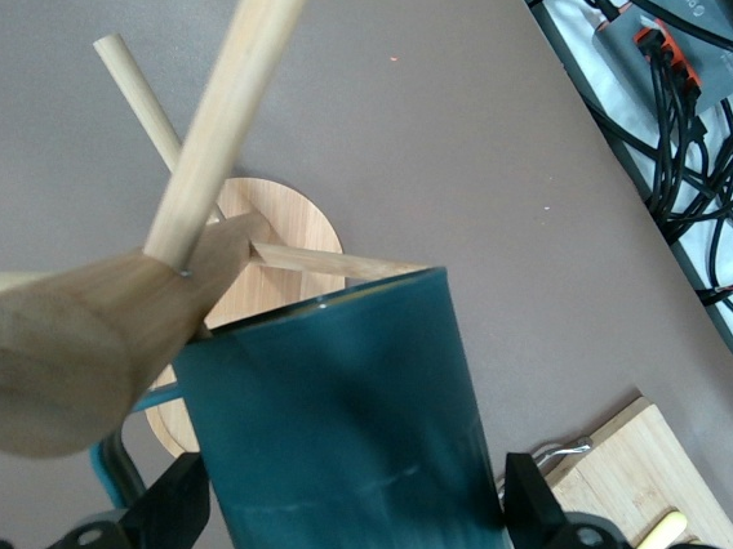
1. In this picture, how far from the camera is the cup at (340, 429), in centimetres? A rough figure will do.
11
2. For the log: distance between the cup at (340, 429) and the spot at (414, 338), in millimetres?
27
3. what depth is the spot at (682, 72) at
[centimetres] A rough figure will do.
33
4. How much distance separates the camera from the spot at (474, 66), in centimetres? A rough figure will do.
35
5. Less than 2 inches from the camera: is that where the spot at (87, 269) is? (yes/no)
no
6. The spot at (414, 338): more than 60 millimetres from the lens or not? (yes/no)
yes
